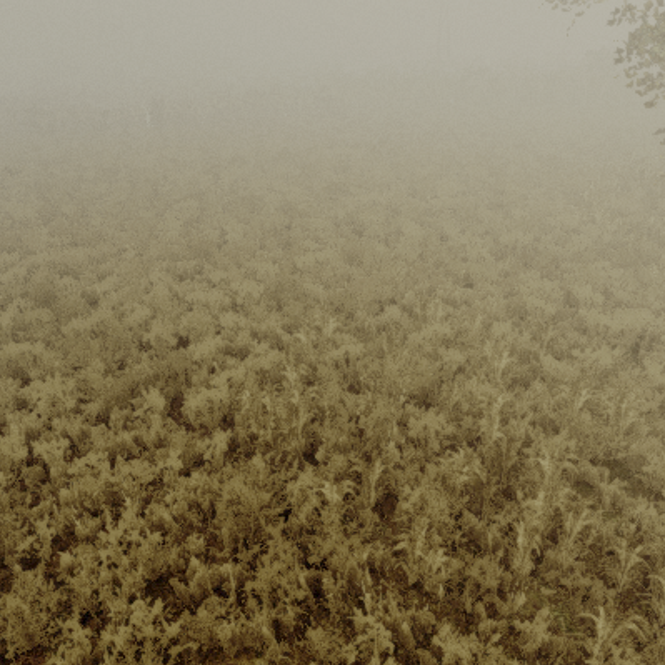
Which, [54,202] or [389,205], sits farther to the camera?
[54,202]

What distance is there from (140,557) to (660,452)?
5.72 m

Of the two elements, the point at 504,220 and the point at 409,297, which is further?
the point at 504,220

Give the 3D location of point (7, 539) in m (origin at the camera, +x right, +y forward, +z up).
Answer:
(-3.38, 5.36, -2.13)

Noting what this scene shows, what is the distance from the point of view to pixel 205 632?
4.60 meters

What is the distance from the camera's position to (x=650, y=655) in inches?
179

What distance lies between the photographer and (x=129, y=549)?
5.31 meters

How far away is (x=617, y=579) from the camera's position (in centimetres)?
522

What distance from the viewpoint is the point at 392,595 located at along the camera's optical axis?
4861mm

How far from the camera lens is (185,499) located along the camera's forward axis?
5.91 metres

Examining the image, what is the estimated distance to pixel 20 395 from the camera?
7627mm

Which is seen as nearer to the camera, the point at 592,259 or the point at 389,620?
the point at 389,620

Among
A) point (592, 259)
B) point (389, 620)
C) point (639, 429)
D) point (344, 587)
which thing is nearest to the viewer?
point (389, 620)

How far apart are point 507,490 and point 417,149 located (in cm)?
1665

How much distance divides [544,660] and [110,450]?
5147 mm

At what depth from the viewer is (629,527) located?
5.00 metres

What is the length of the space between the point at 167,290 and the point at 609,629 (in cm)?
861

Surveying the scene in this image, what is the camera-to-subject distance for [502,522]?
553 centimetres

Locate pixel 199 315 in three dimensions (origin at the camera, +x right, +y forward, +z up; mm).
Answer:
(-2273, 8804, 305)

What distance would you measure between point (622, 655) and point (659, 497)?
7.40 ft

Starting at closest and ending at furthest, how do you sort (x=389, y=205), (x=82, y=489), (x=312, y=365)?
(x=82, y=489) < (x=312, y=365) < (x=389, y=205)

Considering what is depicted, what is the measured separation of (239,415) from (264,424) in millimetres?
449

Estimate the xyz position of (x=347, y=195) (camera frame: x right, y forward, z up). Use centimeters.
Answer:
(40, 1622, 423)
